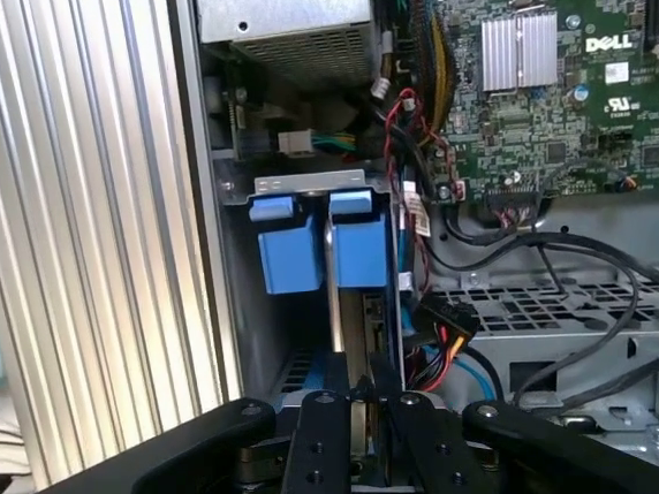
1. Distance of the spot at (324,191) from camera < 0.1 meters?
nope
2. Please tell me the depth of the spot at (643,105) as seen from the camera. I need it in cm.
28.3 centimeters
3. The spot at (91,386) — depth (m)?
0.407 meters
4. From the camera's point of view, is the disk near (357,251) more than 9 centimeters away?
yep
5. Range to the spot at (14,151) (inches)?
14.6 inches
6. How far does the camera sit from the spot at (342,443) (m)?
0.093 meters
